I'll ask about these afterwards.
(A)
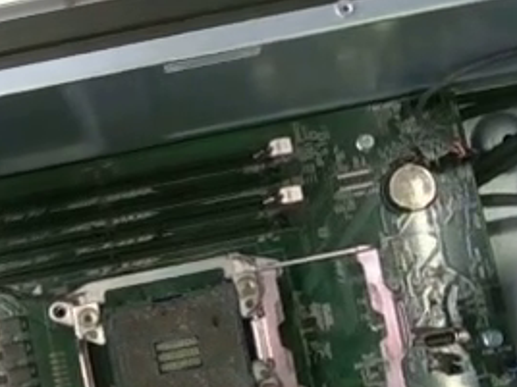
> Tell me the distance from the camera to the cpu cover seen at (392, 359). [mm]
338
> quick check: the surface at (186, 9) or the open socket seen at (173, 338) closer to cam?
surface at (186, 9)
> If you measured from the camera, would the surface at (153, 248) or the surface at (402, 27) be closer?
surface at (402, 27)
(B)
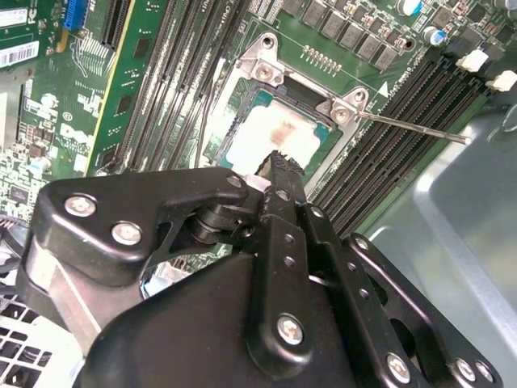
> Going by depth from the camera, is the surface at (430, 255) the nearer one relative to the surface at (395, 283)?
Nope.
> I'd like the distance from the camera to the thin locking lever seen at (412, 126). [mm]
178
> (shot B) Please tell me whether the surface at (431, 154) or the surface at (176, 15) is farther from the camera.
surface at (431, 154)
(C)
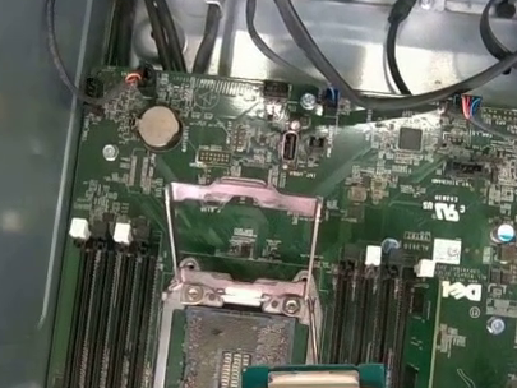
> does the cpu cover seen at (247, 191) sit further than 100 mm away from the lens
Yep.
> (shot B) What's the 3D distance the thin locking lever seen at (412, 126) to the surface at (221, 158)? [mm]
109
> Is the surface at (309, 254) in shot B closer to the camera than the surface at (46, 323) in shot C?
Yep.
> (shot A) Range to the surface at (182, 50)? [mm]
192
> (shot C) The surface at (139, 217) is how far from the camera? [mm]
250
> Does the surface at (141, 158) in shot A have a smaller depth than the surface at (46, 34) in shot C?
Nope.
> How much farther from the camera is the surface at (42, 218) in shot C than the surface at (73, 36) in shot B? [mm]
77
